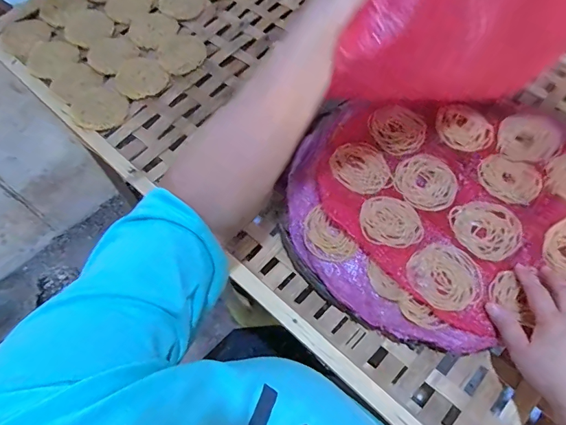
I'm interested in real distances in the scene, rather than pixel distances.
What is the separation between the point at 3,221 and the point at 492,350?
5.052ft

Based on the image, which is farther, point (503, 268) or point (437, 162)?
point (437, 162)

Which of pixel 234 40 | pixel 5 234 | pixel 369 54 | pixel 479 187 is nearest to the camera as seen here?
pixel 369 54

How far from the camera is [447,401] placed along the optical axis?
1.329 feet

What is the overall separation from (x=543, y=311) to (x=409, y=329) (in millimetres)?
129

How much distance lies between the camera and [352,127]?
534mm

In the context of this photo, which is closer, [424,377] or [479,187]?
[424,377]

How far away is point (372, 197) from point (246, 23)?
0.402m

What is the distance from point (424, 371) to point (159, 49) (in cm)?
59.7

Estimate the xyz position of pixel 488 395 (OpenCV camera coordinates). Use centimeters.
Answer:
(21.0, 18.7, 40.6)

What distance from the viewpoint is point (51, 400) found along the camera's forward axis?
202mm

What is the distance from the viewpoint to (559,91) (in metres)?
0.606

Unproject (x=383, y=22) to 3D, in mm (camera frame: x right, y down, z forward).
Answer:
(82, -155, 324)

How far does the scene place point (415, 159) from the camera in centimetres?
51.5

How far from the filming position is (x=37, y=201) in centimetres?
142.2

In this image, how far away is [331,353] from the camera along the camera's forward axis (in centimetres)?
43.0

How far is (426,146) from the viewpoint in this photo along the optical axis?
0.525 m

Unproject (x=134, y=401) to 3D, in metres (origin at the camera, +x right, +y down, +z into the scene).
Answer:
(-0.084, 0.108, 0.226)

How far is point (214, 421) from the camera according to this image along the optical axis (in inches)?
9.88

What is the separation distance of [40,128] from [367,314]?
1277 millimetres

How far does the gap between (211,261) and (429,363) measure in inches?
10.28

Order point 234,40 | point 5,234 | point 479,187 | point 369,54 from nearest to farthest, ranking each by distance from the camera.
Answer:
point 369,54 → point 479,187 → point 234,40 → point 5,234

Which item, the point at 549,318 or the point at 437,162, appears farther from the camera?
the point at 437,162
